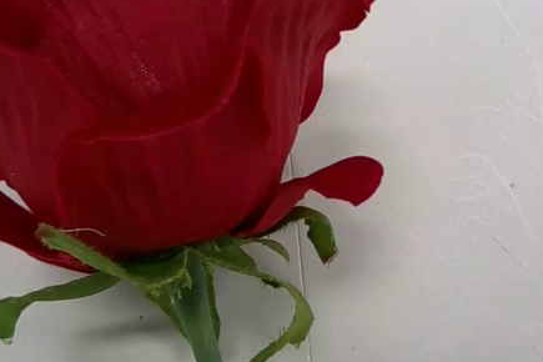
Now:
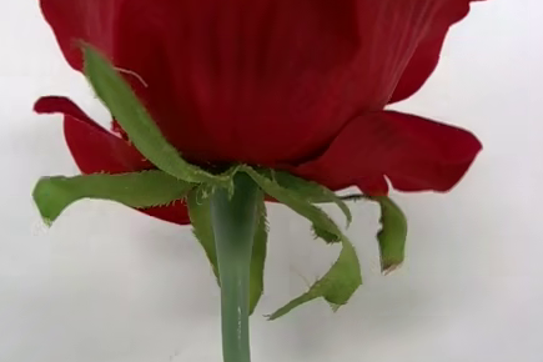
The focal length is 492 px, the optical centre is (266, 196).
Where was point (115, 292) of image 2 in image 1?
hidden
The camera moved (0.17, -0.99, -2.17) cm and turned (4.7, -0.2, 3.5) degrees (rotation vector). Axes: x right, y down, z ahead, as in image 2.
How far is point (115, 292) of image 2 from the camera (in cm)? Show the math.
Match in image 1: hidden, so can't triangulate
Depth by eye ≈ 15.1 cm
